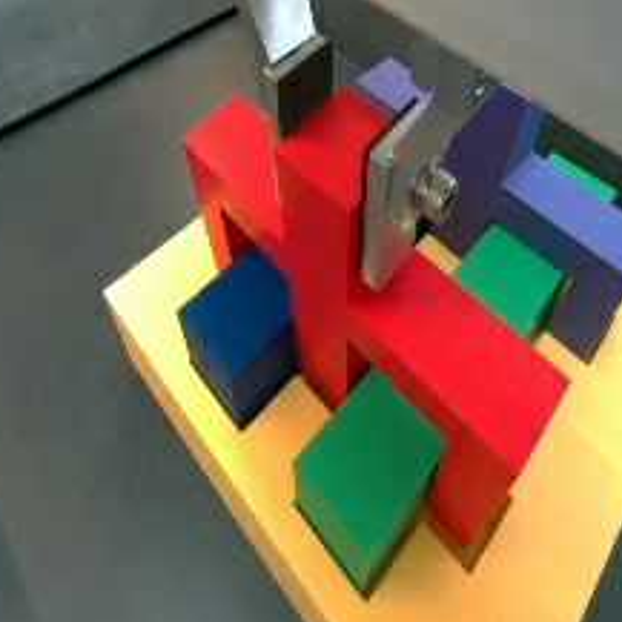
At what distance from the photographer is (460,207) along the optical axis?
233mm

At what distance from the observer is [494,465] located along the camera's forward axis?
0.405 ft

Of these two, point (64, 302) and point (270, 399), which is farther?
point (64, 302)

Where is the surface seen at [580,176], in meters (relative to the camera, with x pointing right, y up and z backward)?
(0.145, 0.054, -0.237)

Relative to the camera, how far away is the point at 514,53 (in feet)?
0.21

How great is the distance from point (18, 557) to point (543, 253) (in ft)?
0.92

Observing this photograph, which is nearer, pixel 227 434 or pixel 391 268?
pixel 391 268

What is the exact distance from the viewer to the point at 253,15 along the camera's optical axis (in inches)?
4.58

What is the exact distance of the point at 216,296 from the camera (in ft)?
0.63

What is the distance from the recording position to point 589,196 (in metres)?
0.20

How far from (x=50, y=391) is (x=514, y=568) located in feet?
0.84

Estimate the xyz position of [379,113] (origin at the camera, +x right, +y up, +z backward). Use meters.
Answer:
(0.021, 0.045, -0.136)

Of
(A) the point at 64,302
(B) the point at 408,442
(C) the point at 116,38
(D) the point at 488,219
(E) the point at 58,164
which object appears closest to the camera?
(B) the point at 408,442

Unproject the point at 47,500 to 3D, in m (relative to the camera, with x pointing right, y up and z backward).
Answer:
(-0.139, -0.075, -0.235)

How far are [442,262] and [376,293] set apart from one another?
0.373 ft

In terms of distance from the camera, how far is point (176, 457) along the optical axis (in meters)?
0.25

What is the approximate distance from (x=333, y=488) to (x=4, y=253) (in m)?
0.29

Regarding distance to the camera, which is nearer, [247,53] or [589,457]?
[589,457]

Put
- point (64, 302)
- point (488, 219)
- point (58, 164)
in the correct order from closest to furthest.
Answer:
point (488, 219)
point (64, 302)
point (58, 164)

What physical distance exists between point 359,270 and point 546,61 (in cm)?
8.0

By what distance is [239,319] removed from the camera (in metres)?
0.19

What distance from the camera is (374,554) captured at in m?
0.15

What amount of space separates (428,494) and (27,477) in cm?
21.1
